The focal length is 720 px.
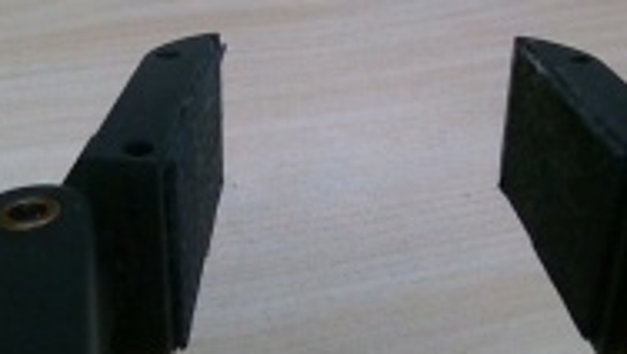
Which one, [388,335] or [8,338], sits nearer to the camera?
[8,338]

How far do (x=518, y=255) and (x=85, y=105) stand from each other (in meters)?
0.112

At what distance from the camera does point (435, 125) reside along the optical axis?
19.6 cm

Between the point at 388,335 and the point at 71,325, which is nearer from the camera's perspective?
the point at 71,325

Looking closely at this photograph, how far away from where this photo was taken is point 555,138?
0.095 meters

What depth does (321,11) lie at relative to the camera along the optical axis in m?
0.206

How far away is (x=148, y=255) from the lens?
0.082 m

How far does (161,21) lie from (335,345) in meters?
0.095

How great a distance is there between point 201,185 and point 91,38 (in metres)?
0.100

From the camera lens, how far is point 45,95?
0.172m

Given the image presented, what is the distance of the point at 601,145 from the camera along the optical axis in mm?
82

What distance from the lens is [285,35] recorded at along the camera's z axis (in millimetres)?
198

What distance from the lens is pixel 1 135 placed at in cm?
16.4

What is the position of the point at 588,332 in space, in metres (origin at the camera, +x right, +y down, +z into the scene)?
(0.033, 0.019, 0.090)

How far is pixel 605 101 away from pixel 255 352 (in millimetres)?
93

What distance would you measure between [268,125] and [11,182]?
0.061 m

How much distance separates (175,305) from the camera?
0.283ft

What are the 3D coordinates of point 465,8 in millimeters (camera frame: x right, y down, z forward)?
(48, -53, 222)

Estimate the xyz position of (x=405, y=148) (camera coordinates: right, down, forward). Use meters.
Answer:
(0.024, -0.008, 0.189)

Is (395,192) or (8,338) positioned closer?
(8,338)
